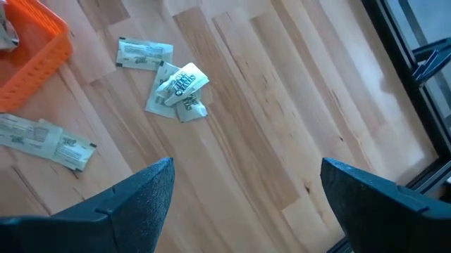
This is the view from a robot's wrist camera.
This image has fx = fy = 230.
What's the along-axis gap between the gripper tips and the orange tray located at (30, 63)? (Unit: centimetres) Around 10.6 centimetres.
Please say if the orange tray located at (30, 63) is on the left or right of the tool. Left.
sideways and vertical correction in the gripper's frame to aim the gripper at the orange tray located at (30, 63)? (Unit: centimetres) 18.2 centimetres left, 3.9 centimetres up.
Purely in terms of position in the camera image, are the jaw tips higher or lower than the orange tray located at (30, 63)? Lower.
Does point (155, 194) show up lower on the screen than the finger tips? Yes.
